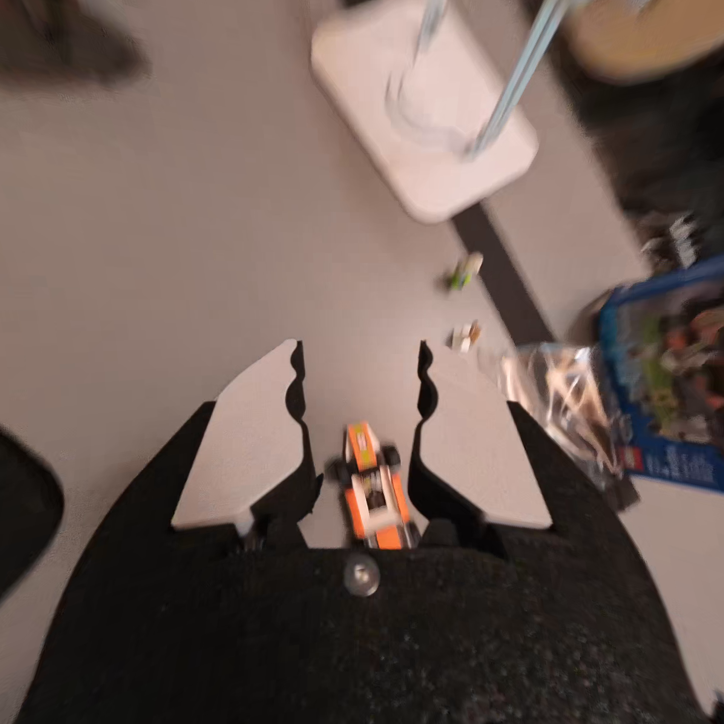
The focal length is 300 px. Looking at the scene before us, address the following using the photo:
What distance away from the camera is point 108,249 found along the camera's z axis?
10.26 inches

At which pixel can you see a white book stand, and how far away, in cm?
[423,117], 30.9 cm

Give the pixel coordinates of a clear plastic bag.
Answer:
(556, 399)

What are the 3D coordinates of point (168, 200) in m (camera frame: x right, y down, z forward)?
(-0.174, -0.146, 0.273)

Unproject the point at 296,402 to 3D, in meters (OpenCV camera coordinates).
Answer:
(-0.022, 0.013, 0.101)

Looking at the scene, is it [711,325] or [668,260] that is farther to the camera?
[668,260]

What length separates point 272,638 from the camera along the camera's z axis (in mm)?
43

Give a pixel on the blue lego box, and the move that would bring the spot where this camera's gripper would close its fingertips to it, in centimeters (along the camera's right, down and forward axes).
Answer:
[674,376], offset (25.3, 2.0, 10.2)

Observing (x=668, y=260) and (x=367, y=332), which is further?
(x=668, y=260)

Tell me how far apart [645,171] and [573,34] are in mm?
1688

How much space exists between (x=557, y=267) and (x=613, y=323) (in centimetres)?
7.7

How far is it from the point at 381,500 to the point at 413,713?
222 mm

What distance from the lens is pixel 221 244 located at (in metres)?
0.28

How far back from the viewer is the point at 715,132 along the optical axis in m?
1.36

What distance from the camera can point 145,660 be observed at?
4.1cm

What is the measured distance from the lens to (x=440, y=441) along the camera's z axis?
0.257 ft

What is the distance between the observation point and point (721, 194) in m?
1.32

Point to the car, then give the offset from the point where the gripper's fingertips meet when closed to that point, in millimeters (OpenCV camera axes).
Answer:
(372,493), offset (8, 115, 102)

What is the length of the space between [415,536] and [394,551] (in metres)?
0.22

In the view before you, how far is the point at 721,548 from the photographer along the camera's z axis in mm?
308

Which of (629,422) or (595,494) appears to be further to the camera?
(629,422)
